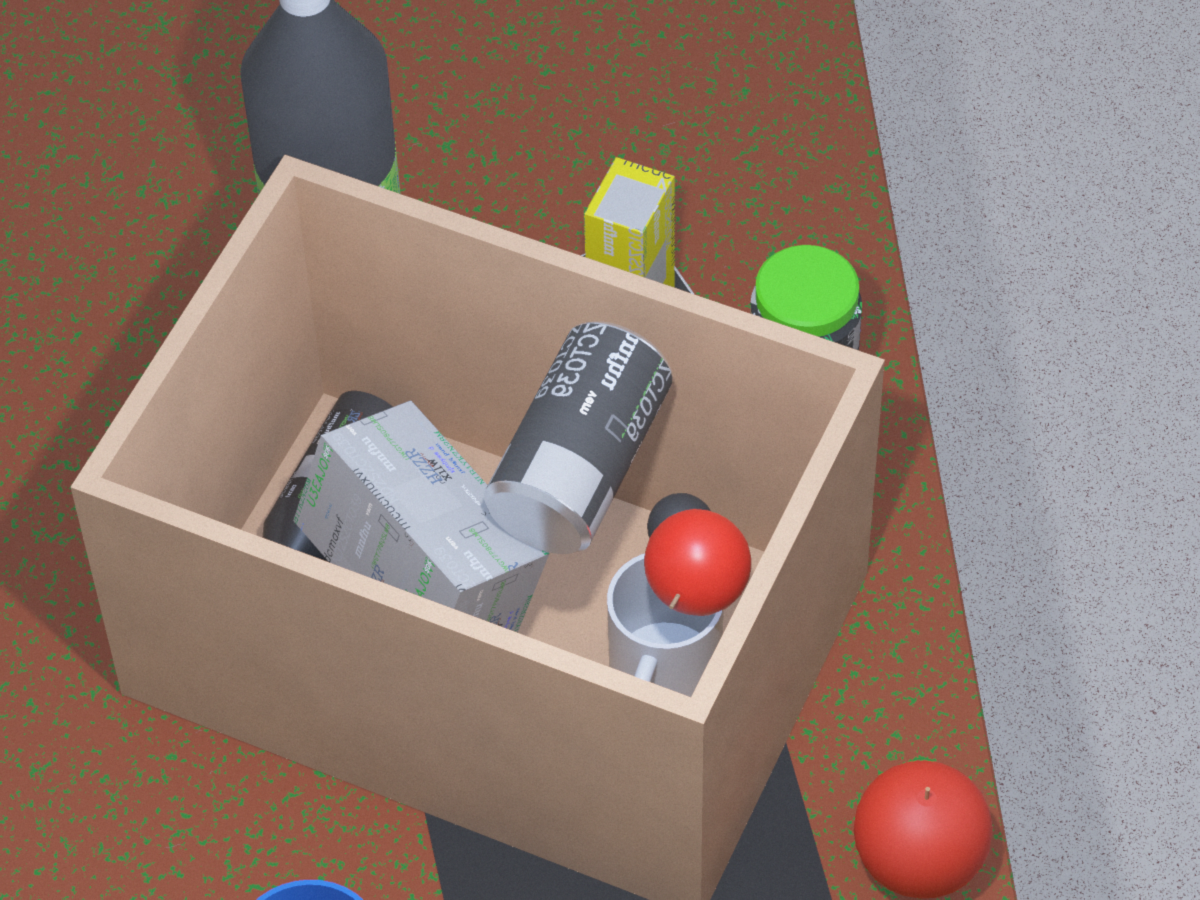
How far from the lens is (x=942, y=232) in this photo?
3397mm

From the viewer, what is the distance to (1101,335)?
3.32 m

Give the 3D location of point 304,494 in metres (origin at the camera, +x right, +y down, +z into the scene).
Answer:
(-0.172, 0.026, 2.044)

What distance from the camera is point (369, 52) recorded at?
6.852 feet

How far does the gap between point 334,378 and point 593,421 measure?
31.3 cm

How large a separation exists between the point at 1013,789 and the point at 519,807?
110.4 centimetres

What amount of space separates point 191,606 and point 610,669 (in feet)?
0.88

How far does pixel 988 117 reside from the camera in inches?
136.98

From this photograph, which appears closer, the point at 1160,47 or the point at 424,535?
the point at 424,535

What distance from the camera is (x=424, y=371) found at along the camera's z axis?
7.144ft

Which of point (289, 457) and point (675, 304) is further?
point (289, 457)

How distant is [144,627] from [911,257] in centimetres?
148.0

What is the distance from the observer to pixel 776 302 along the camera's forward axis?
210.6cm

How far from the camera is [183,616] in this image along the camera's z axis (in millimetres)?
2010

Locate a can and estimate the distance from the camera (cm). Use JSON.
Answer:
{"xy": [578, 437], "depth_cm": 195.8}

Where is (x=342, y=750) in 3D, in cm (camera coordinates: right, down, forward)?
(-15.0, 17.6, 205.7)

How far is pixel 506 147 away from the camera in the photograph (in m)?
2.37

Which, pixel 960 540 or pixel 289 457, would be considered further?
pixel 960 540
